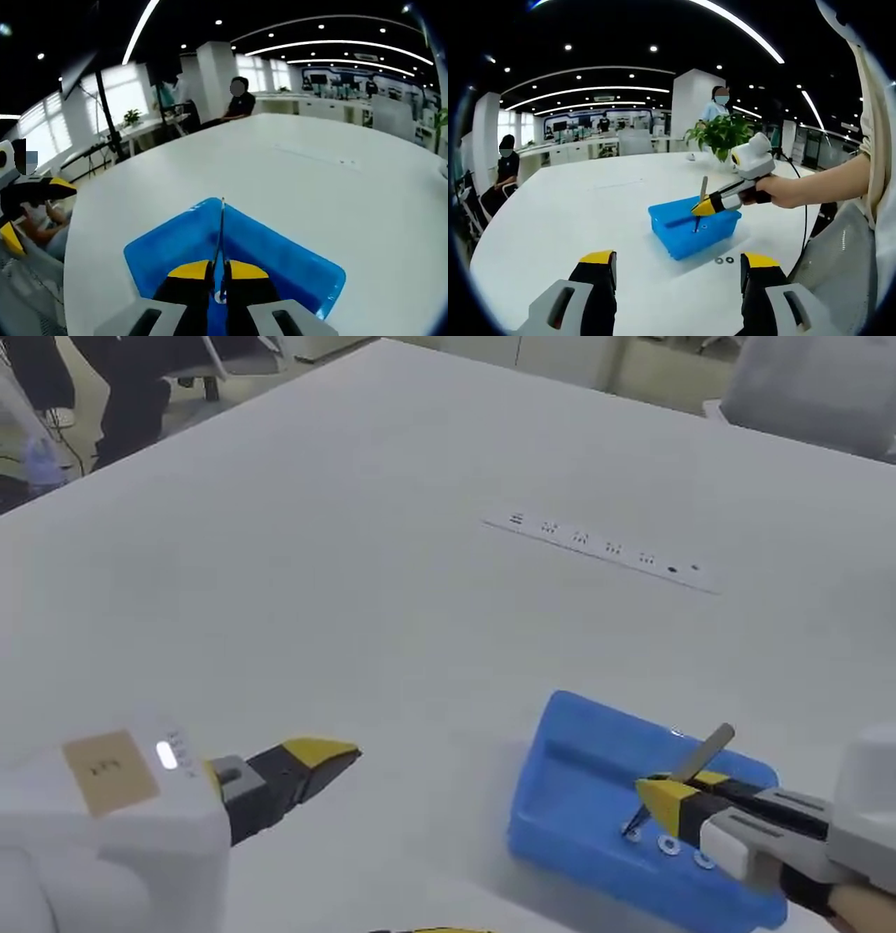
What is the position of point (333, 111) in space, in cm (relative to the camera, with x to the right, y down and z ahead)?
(152.4, -80.6, 186.5)

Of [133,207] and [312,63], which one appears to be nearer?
[133,207]

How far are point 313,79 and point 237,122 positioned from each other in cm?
459.3

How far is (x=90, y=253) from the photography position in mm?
179

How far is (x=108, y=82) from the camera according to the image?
110.19 inches

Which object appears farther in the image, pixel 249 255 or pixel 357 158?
pixel 357 158

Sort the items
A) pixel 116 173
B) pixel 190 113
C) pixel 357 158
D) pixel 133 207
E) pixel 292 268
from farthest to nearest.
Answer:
pixel 190 113, pixel 116 173, pixel 357 158, pixel 133 207, pixel 292 268

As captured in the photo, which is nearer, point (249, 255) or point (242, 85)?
point (249, 255)

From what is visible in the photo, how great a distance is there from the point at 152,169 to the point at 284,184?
0.364m

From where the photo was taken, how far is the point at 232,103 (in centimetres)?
204.6

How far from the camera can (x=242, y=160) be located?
0.419 meters

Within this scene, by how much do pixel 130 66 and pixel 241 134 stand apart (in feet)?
13.278

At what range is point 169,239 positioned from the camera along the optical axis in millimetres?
164

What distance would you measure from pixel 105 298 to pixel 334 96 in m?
5.475

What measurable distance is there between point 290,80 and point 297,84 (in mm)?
294

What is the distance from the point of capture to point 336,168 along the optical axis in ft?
1.023

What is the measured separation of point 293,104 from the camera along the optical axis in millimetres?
3007

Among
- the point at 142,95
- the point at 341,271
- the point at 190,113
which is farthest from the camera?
the point at 142,95

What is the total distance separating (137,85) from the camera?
10.632 ft

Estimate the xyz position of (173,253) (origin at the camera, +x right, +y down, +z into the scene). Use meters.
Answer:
(-0.058, 0.100, 0.169)

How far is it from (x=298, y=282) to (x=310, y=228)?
0.301 feet

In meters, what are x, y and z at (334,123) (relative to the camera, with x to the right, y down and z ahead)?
(0.564, -0.240, 0.697)

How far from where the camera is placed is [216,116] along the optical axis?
12.401ft
